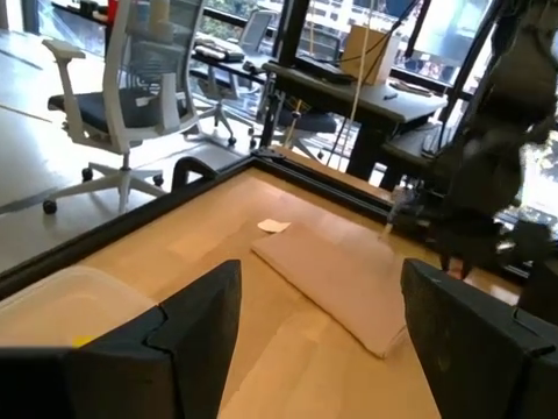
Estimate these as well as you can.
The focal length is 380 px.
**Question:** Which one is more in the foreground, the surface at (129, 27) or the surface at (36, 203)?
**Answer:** Comparing the surface at (129, 27) with the surface at (36, 203), the nearer to the camera is the surface at (129, 27).

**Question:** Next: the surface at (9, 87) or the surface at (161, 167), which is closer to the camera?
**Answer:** Out of the surface at (9, 87) and the surface at (161, 167), closest to the camera is the surface at (161, 167).

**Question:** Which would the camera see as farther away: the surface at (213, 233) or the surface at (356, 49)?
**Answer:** Of the pair the surface at (213, 233) and the surface at (356, 49), the one farther out is the surface at (356, 49).

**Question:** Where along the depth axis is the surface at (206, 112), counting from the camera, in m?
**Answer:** The surface at (206, 112) is at a depth of 3.08 metres.

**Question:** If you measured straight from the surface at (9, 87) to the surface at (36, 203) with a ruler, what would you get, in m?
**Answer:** The direct distance between the surface at (9, 87) and the surface at (36, 203) works out to 1.69 metres.

